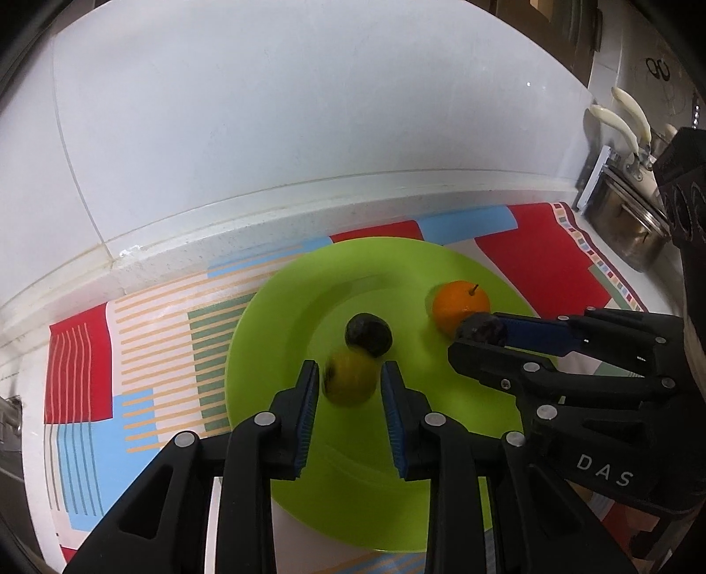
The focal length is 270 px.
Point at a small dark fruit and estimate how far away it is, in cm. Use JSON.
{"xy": [367, 333], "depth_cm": 15.3}
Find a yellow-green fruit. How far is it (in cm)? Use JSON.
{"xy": [351, 382], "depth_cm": 11.4}
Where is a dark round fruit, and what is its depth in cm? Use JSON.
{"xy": [482, 330], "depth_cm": 12.7}
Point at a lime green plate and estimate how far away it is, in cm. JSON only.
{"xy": [401, 511], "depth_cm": 10.2}
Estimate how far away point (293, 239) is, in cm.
21.5
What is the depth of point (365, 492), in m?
0.111
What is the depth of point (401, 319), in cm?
18.7
